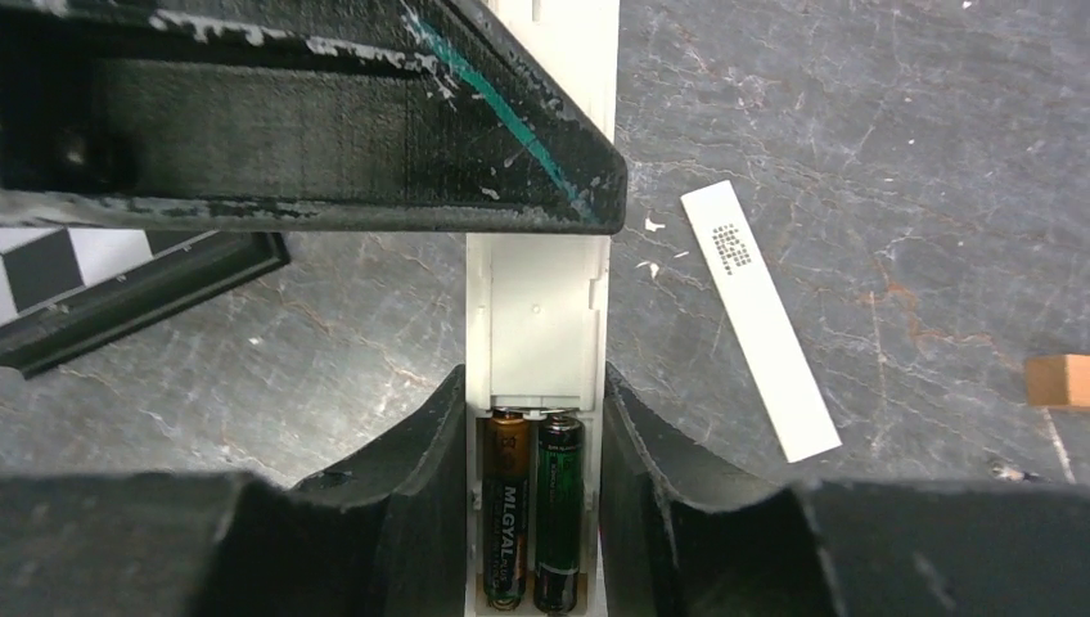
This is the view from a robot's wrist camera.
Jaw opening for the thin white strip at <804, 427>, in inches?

1.1

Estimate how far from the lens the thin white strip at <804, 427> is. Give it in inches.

11.1

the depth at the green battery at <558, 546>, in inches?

4.6

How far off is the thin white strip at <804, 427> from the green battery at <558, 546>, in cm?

20.9

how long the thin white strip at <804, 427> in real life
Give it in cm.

14.9

